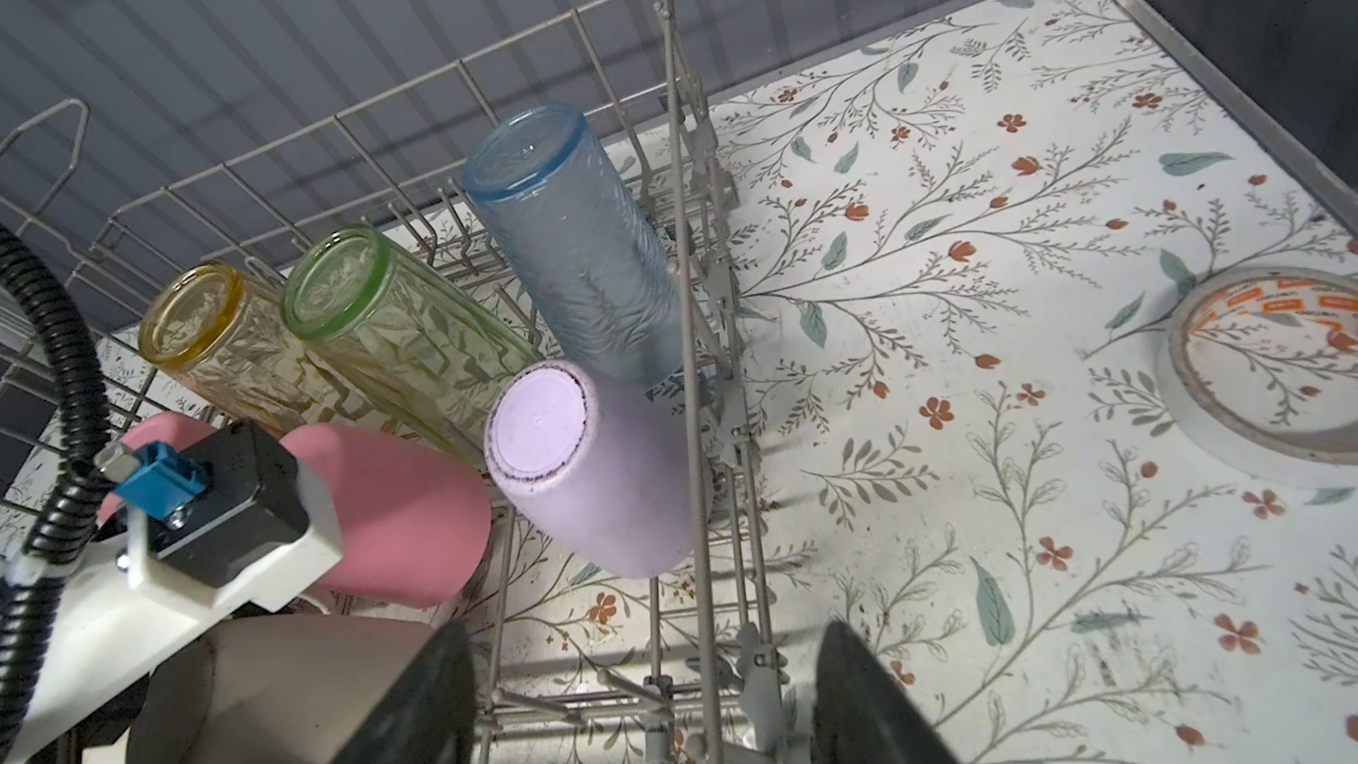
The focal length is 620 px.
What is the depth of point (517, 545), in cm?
38.6
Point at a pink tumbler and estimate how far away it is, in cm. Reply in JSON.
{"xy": [589, 462], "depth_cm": 22.9}
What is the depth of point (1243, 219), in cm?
32.7
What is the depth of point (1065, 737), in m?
0.244
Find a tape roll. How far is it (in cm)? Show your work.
Pixel: (1310, 378)
Endpoints: (1287, 483), (1335, 275)
Size in pixels = √((1335 − 1287)² + (483 − 275)²) = 213 px
Physical size ≈ 9.5 cm
Distance from the camera = focal length × physical size / size in pixels = 620 × 9.5 / 213 = 27.7 cm
